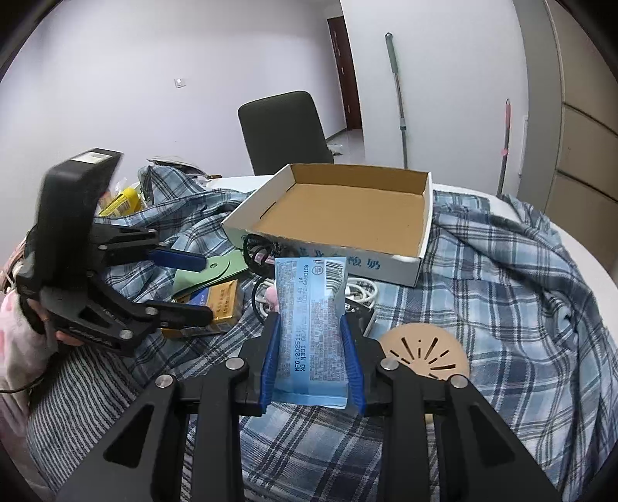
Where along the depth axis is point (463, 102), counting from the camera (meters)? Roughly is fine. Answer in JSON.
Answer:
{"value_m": 0.81}
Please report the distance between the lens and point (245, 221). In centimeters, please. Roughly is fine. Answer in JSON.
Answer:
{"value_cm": 33}
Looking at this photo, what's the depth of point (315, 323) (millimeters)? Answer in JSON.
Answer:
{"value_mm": 108}
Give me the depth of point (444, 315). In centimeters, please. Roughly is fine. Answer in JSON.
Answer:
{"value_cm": 18}
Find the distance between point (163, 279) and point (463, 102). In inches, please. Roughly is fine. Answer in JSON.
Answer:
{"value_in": 54}
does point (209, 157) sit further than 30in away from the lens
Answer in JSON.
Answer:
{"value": true}
